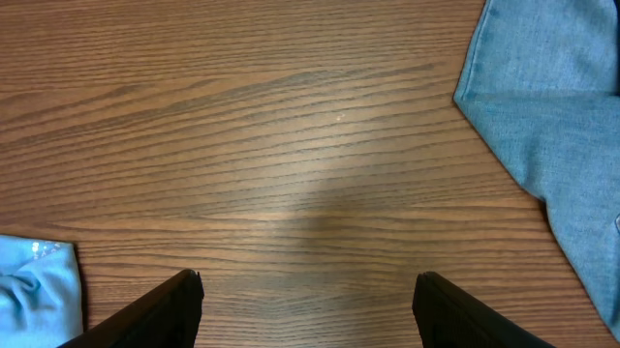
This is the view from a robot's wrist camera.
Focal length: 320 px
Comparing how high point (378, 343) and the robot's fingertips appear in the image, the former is lower.
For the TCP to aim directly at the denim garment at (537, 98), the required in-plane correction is 0.185 m right and 0.022 m up.
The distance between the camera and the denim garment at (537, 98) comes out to 0.252 m.
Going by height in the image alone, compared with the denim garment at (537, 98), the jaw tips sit lower.
